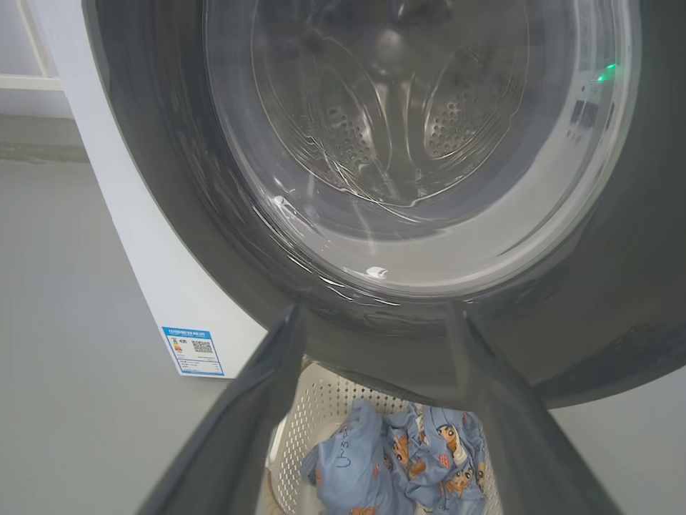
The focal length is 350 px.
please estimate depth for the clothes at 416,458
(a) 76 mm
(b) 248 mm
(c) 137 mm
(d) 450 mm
d

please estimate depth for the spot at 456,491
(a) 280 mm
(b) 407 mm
b

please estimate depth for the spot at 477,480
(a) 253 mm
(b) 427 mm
b

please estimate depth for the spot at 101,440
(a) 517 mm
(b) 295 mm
a

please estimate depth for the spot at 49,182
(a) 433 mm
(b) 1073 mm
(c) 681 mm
b

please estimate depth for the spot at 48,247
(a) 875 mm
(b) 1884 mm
a

